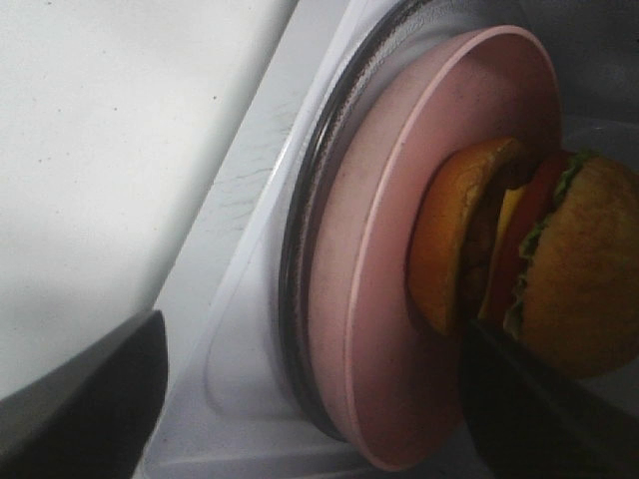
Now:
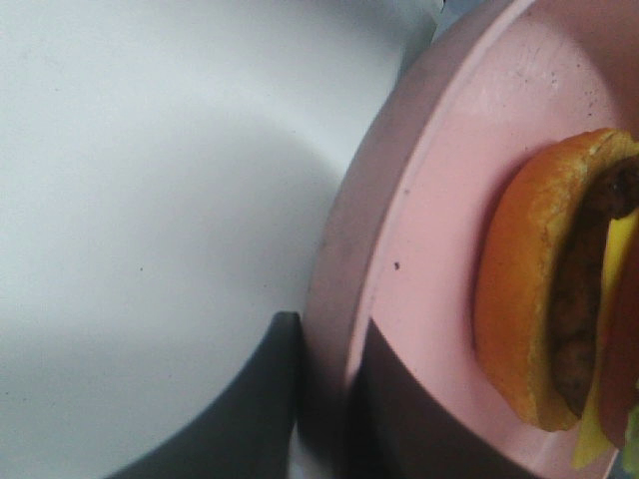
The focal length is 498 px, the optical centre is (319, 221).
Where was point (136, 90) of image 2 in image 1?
out of view
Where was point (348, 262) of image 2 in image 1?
moved
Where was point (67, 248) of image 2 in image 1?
out of view
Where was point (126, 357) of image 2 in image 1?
out of view
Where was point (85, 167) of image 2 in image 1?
out of view
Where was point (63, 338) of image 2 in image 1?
out of view
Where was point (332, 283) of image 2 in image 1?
moved
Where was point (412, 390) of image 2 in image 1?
on the gripper
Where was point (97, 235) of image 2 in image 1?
out of view
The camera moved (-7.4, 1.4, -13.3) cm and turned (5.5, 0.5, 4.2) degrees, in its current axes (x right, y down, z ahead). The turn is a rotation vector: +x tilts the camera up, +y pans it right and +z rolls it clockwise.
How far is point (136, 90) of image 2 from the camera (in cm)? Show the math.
Same point in image 1: out of view, so can't triangulate
Depth by eye ≈ 21.8 cm
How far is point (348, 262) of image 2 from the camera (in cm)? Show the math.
Same point in image 1: it moved, so can't triangulate
Depth by eye ≈ 9.6 cm
